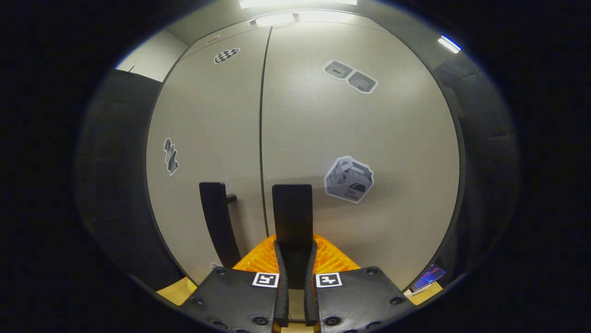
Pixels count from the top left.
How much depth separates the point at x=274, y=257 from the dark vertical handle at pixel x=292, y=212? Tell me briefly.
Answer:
2.0 cm farther.
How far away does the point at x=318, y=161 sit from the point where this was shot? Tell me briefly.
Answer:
Close to 13.6 cm.
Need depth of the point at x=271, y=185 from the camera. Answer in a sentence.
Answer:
It's 14.2 cm away.
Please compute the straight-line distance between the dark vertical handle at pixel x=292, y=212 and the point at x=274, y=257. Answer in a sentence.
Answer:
I'd say 4.1 cm.
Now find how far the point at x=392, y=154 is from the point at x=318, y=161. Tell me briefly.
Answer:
Looks like 7.7 cm.
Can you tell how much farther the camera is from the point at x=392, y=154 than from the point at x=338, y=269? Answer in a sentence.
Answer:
It's 5.6 cm deeper.
